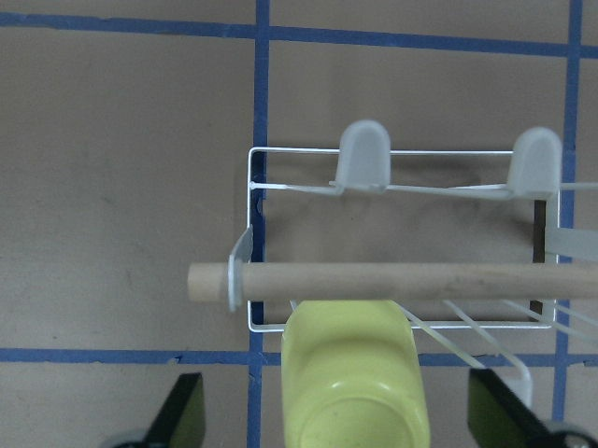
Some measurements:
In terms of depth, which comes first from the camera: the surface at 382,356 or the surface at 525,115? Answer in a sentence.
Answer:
Depth-wise, of the surface at 382,356 and the surface at 525,115, the nearer is the surface at 382,356.
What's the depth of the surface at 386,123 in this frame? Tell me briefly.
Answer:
The surface at 386,123 is at a depth of 31.9 centimeters.
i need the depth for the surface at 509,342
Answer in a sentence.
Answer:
The distance between the lens and the surface at 509,342 is 33.3 centimeters.
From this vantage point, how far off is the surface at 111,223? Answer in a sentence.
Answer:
The surface at 111,223 lies at roughly 31.3 centimeters from the camera.
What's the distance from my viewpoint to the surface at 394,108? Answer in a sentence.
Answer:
The camera sees the surface at 394,108 at a depth of 31.9 centimeters.
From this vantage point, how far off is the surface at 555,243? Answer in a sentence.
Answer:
Looking through the camera, the surface at 555,243 is about 31.9 centimeters away.
